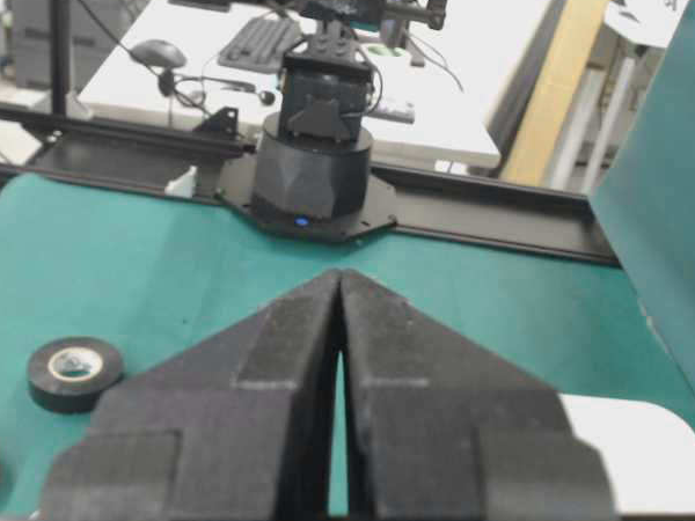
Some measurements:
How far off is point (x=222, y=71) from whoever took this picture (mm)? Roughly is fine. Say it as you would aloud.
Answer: one thousand two hundred seventy-three millimetres
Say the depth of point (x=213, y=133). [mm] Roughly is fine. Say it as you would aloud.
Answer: one thousand thirteen millimetres
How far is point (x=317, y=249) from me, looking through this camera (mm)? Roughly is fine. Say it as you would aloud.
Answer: seven hundred seventy-one millimetres
